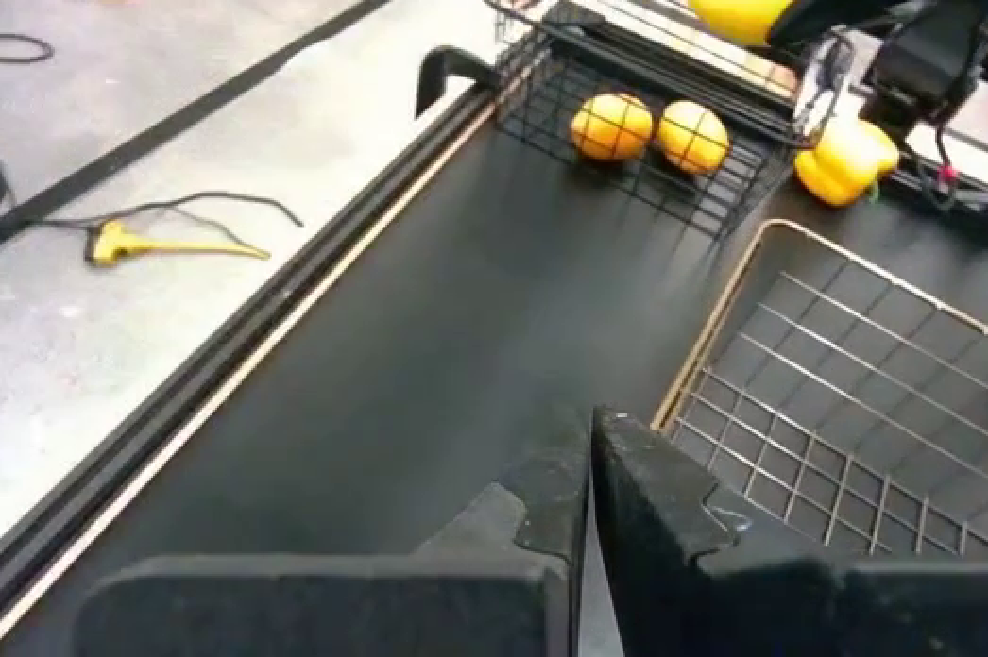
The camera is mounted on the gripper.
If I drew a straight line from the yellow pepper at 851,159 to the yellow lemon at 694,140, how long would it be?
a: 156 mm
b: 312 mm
a
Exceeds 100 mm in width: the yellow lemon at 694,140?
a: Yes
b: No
b
